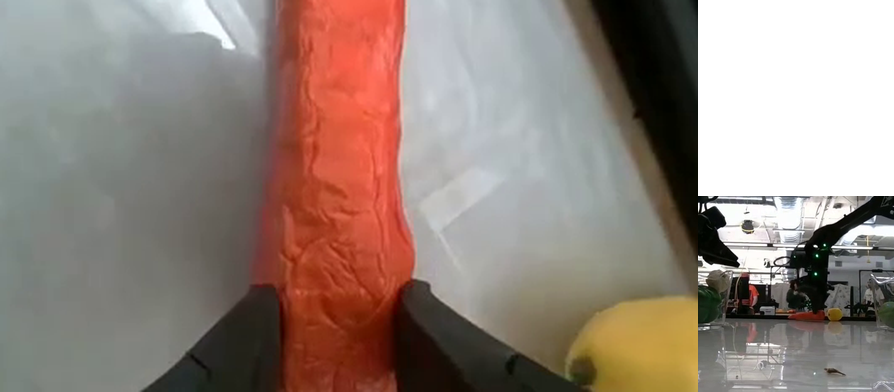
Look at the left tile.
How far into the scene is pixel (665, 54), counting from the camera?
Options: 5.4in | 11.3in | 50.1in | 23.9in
5.4in
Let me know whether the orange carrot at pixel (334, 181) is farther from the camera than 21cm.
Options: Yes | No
No
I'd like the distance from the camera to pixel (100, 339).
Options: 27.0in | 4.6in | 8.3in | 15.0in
4.6in
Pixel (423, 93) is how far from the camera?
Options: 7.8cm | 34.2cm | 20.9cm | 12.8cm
12.8cm
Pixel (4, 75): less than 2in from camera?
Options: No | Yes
No
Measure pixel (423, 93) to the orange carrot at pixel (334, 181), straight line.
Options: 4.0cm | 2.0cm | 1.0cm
4.0cm
